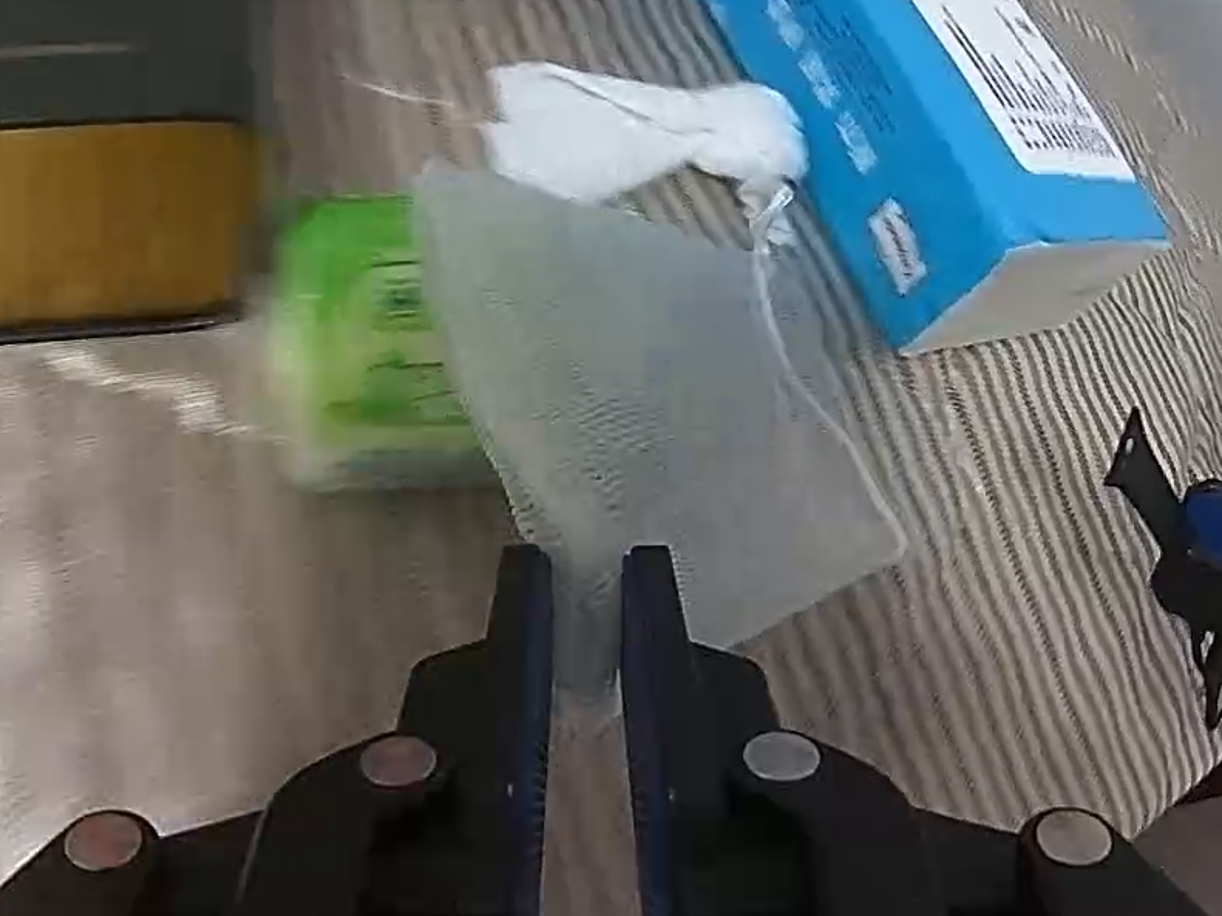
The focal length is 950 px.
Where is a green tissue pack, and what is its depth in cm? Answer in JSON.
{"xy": [373, 343], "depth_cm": 16.7}
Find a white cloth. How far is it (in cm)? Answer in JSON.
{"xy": [643, 135], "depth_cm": 24.5}
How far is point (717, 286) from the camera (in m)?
0.20
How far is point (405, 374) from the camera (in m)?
0.17
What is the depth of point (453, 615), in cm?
17.2
